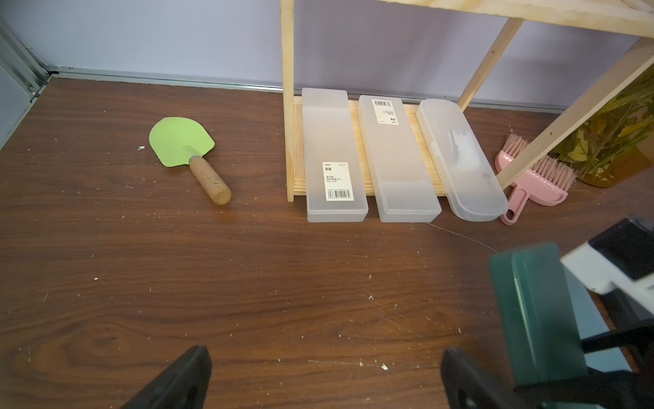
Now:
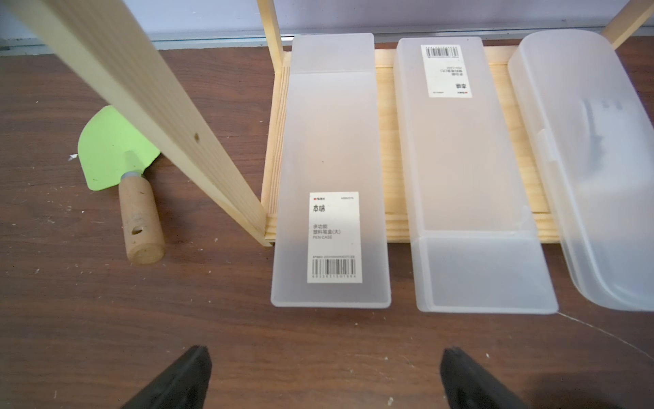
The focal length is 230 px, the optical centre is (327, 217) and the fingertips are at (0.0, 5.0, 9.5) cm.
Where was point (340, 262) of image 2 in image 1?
[341, 192]
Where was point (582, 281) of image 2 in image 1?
[455, 208]
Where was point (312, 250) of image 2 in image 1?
[327, 187]
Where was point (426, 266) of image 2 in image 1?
[383, 195]
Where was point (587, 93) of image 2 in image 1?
[450, 127]
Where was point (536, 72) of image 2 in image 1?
[428, 117]
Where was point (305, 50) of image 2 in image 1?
[310, 95]
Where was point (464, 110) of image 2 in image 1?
[395, 130]
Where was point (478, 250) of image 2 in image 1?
[406, 188]
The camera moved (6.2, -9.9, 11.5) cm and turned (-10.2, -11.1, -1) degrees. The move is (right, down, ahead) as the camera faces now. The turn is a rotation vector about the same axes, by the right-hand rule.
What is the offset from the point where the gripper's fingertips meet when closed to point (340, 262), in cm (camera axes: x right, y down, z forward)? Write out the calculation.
Match in image 1: (341, 192)
Lens distortion: small
Without the rotation = (341, 192) rotated by (10.2, 11.1, 1) degrees = (389, 148)
Disparity in y = 148 - 262 = -114 px
Pixels from centre = 148 - 217 = -69 px
Depth = (focal length * move down - pixels from centre * move ahead) / disparity = (230 * (-9.9) - (-69) * 11.5) / (-114) = (-2277 - (-793.5)) / (-114) = -1483.5 / (-114) = 13.0 cm
Right of the camera: about 0.7 cm
Down from the camera: about 2.4 cm
From the fingertips = (right, down, depth) - fingertips = (0.7, 2.4, 13.0) - (0.0, 5.0, 9.5) = (0.7, -2.6, 3.5) cm
Is that point where the fingertips would close? no
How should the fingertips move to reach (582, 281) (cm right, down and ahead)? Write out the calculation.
Match in image 1: (455, 208)
Lens distortion: small
Without the rotation = (455, 208) rotated by (10.2, 11.1, 1) degrees = (526, 165)
Disparity in y = 165 - 281 = -116 px
Pixels from centre = 165 - 217 = -52 px
Depth = (focal length * move down - pixels from centre * move ahead) / disparity = (230 * (-9.9) - (-52) * 11.5) / (-116) = (-2277 - (-598)) / (-116) = -1679 / (-116) = 14.5 cm
Right of the camera: about 16.2 cm
Down from the camera: about 3.7 cm
From the fingertips = (right, down, depth) - fingertips = (16.2, 3.7, 14.5) - (0.0, 5.0, 9.5) = (16.2, -1.3, 5.0) cm
Is that point where the fingertips would close? no
